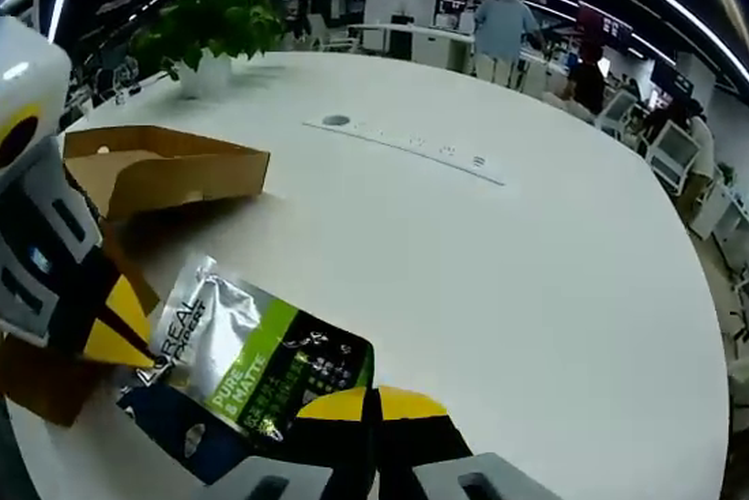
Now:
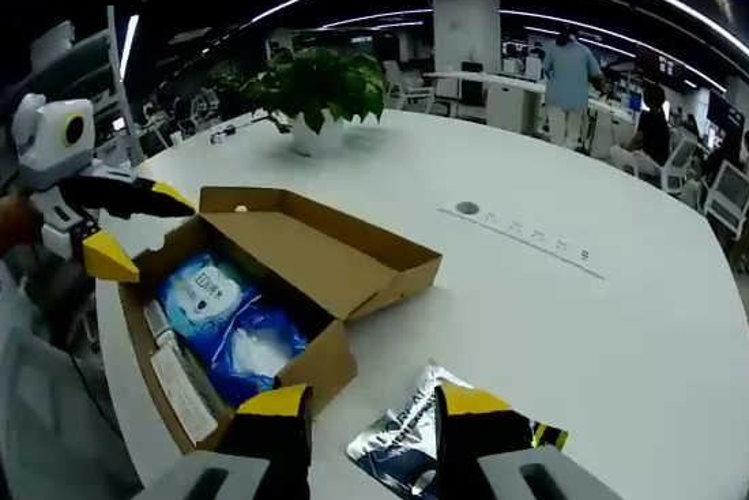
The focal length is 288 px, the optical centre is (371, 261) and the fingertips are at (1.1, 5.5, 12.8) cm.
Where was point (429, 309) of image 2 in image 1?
[254, 217]
